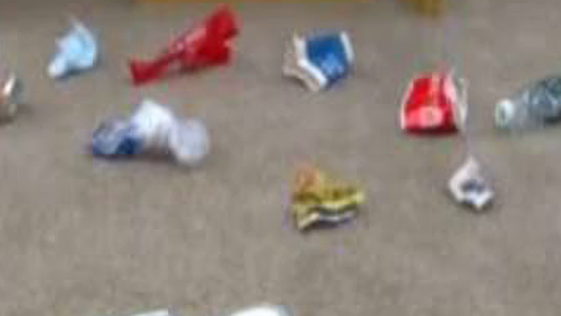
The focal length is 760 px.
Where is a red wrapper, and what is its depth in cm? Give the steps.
Pixel: (198, 47)
Endpoints: (139, 84), (236, 27)
Span in the image = √((236 − 139)² + (84 − 27)²) = 113 px
Real span ≈ 20.5 cm
Depth = focal length × real span / span in the image = 760 × 20.5 / 113 = 137.9 cm
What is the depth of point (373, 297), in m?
0.901
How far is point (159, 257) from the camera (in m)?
0.959
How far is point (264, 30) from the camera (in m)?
1.633
